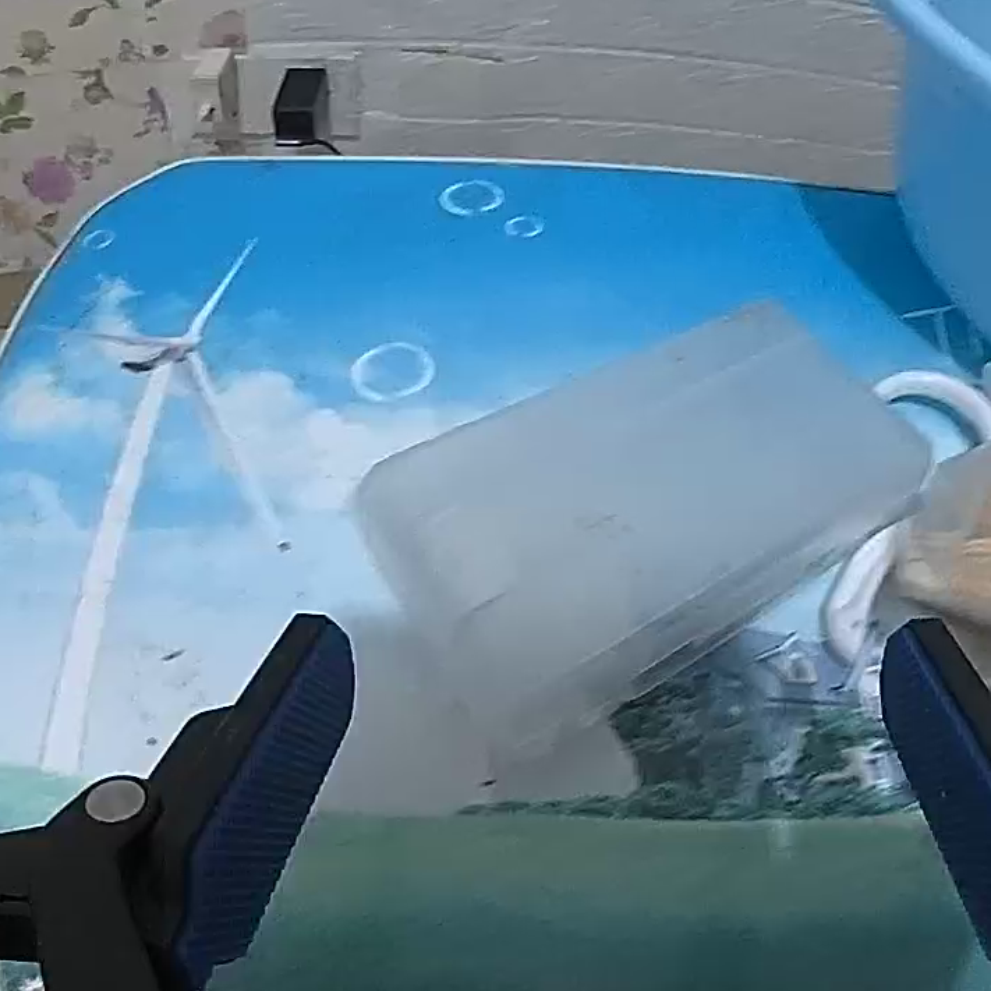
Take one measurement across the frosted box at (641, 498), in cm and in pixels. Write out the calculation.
Physical span ≈ 6.0 cm
Endpoints: (570, 377), (721, 635)
Span in the image = sqrt((721 - 570)^2 + (635 - 377)^2) = 299 px
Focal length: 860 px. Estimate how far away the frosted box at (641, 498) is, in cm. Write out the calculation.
Distance from the camera = focal length * physical span / span in the image = 860 * 6.0 / 299 = 17.3 cm
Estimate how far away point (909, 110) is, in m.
0.25
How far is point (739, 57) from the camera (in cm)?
72.5
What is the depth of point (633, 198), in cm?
28.3
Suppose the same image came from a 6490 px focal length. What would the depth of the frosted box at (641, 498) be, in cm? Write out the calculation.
Distance from the camera = focal length * physical span / span in the image = 6490 * 6.0 / 299 = 130.2 cm
